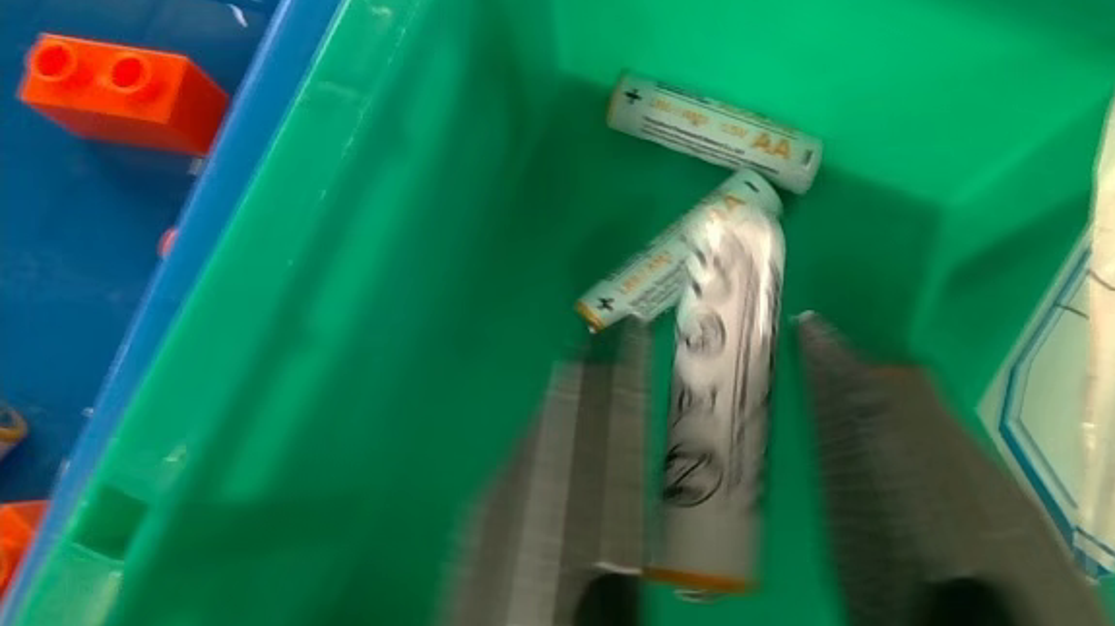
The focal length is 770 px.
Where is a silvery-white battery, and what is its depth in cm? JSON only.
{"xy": [652, 109], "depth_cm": 18.1}
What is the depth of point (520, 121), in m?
0.180
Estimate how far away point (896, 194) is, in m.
0.188
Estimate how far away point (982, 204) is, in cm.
17.1
